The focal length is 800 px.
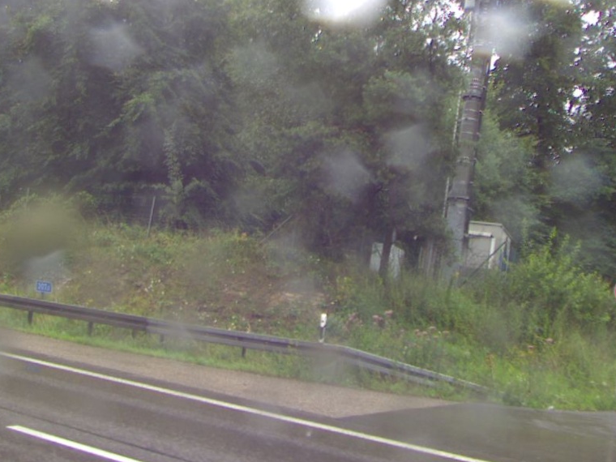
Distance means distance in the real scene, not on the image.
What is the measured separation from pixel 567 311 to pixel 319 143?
7.56 m

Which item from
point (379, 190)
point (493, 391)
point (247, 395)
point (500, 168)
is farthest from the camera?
point (500, 168)

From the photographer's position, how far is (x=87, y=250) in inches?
865

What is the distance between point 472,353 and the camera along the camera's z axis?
60.5 ft

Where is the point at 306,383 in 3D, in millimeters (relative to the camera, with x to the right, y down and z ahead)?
(-41, 2775, 14918)

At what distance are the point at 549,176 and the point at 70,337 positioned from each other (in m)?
33.9

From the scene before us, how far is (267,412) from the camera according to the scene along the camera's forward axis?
10149 millimetres

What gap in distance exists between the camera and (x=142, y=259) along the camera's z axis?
68.8ft

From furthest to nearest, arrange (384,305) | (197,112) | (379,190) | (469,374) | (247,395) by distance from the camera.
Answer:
(197,112) → (379,190) → (384,305) → (469,374) → (247,395)

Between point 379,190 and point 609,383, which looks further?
point 379,190

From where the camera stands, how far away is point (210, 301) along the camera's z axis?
18.9m

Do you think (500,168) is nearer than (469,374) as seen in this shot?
No

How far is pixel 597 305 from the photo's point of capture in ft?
71.9

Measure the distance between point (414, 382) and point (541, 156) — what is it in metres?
31.7

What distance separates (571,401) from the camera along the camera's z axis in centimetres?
1597

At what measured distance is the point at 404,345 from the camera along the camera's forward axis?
57.3 feet

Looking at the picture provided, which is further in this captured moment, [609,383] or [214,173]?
[214,173]

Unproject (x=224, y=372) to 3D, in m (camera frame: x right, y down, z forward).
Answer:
(-1.60, 2.57, 14.89)

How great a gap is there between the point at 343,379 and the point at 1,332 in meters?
7.32

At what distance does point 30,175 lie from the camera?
28804 millimetres

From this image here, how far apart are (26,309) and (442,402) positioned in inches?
412

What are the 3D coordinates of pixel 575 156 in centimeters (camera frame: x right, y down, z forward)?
(1499, -396, 4680)

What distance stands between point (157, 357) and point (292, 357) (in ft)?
9.10
